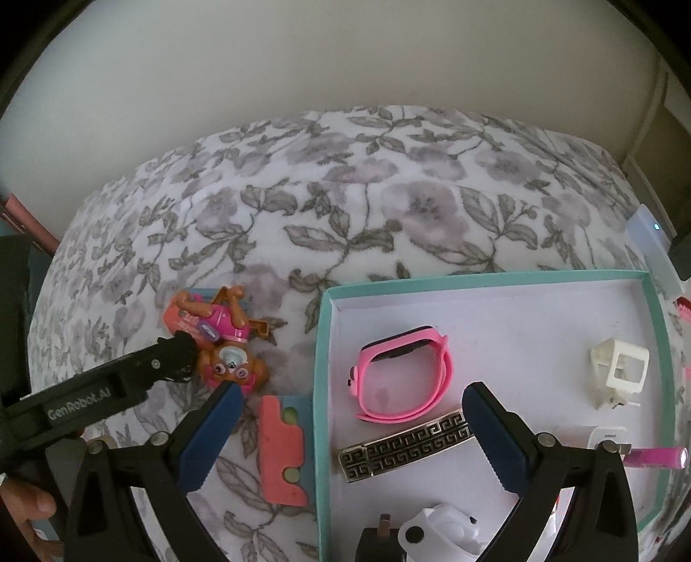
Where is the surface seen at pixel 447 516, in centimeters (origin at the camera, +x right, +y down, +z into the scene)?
(5.6, 12.2, 10.9)

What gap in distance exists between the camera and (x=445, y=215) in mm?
195

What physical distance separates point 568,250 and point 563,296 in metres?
0.05

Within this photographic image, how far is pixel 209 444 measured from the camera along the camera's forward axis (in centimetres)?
7.3

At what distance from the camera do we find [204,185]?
0.27m

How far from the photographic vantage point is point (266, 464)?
0.13 meters

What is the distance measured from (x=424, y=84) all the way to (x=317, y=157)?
201 millimetres

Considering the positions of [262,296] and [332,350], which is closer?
[332,350]

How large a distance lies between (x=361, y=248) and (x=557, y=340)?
0.16 meters

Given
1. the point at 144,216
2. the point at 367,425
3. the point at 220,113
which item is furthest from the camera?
the point at 220,113

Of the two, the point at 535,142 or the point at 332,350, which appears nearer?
the point at 332,350

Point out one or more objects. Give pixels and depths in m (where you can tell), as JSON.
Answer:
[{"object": "black plug", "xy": [380, 540]}, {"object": "pink watch", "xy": [406, 376], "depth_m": 0.154}, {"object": "pink tube", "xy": [656, 458]}, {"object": "teal tray", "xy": [321, 389], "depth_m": 0.135}, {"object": "patterned metal buckle", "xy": [406, 449], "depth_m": 0.124}]

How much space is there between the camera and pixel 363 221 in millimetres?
203

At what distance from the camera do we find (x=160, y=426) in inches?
6.44

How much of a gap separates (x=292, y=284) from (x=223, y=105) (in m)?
0.37

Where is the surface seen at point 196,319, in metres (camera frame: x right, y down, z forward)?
(-0.113, 0.011, 0.173)

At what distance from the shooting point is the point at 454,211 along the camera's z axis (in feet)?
0.64

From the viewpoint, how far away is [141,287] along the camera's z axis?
0.735 feet
